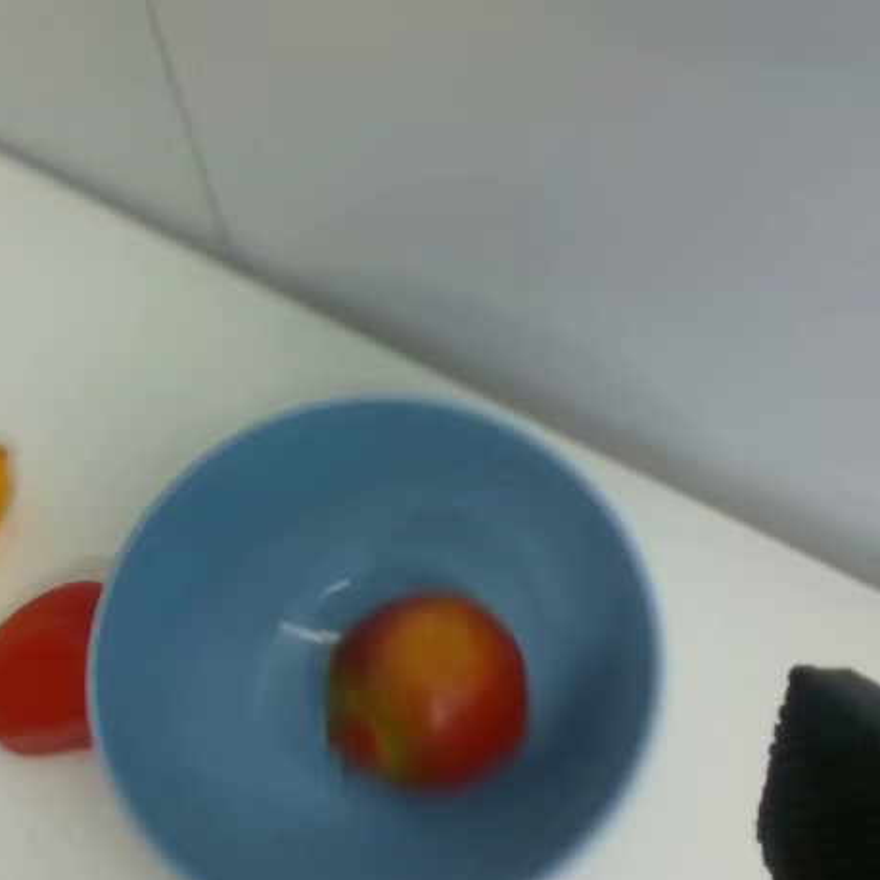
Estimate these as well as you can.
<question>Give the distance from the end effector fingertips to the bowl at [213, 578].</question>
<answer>Approximately 0.353 m.</answer>
